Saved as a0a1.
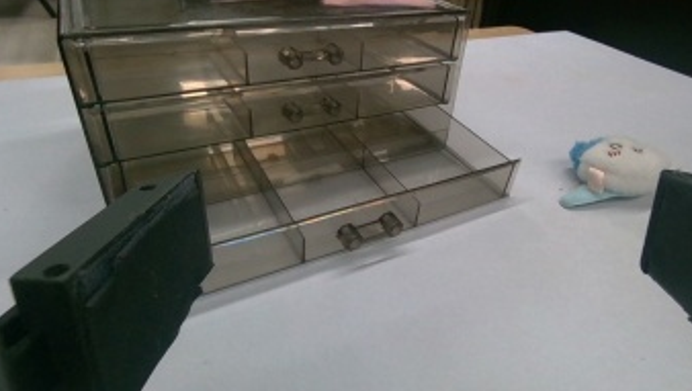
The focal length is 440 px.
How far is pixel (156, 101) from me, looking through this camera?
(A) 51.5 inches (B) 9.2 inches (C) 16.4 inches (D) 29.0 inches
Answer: (B)
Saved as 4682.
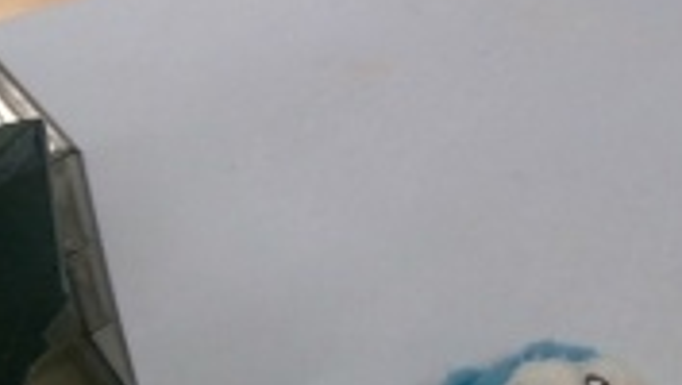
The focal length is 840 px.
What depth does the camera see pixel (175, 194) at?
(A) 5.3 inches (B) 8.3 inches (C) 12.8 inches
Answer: (C)
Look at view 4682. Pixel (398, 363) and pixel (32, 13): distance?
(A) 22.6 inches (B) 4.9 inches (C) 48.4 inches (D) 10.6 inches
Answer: (D)
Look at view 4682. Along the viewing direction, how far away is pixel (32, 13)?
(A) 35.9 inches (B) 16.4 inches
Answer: (B)
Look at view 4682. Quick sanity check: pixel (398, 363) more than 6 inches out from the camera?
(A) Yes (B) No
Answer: (A)
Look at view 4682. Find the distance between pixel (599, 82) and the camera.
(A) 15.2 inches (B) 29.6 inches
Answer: (A)
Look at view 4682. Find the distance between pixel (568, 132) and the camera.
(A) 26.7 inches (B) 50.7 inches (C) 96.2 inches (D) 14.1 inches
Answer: (D)
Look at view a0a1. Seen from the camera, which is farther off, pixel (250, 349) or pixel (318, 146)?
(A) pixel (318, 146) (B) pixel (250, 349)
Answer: (A)
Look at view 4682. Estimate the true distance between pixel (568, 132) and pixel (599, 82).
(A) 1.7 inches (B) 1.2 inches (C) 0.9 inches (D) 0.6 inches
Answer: (A)
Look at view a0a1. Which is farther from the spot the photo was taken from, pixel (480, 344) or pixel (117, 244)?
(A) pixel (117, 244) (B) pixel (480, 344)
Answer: (B)
